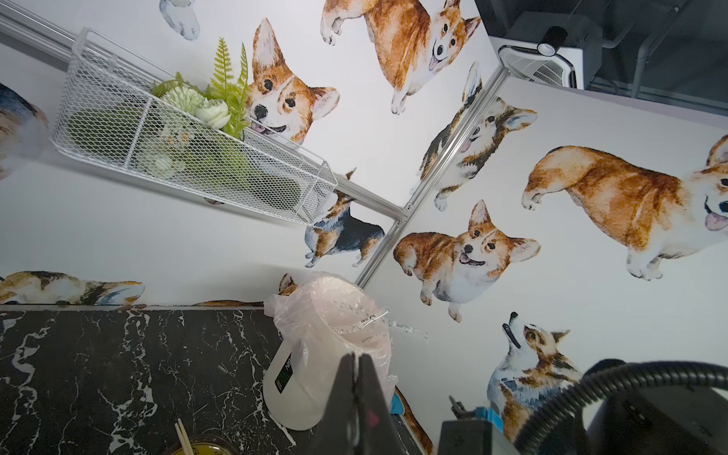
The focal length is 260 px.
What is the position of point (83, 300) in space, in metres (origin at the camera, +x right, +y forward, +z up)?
(-0.548, 0.496, -0.133)

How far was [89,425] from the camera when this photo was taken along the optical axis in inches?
14.28

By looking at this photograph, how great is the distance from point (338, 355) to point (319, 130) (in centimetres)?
44.8

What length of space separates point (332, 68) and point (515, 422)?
33.98 inches

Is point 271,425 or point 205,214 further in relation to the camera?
point 205,214

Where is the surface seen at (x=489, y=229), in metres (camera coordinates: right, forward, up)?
(0.362, 0.763, -0.004)

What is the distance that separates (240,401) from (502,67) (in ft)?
3.520

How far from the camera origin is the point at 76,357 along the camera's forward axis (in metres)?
0.410

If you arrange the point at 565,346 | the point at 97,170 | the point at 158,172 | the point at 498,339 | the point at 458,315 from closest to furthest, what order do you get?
the point at 158,172
the point at 97,170
the point at 565,346
the point at 498,339
the point at 458,315

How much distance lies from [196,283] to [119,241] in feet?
0.591

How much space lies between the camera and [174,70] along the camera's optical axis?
1.319ft

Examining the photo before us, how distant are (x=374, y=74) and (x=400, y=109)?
0.405ft

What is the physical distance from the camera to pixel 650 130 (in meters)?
0.586

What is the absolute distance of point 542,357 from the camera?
0.624m

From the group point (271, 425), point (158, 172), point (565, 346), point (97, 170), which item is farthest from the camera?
point (565, 346)

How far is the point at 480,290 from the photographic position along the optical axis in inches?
29.31

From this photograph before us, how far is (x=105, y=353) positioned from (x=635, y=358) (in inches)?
38.81

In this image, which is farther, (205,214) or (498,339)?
(498,339)

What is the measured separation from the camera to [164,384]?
1.492ft

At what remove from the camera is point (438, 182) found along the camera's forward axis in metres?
0.896

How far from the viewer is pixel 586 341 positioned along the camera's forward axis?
58.2cm

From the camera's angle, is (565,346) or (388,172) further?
(388,172)

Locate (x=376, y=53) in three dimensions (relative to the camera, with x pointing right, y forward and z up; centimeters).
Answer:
(2.6, 57.4, 36.4)
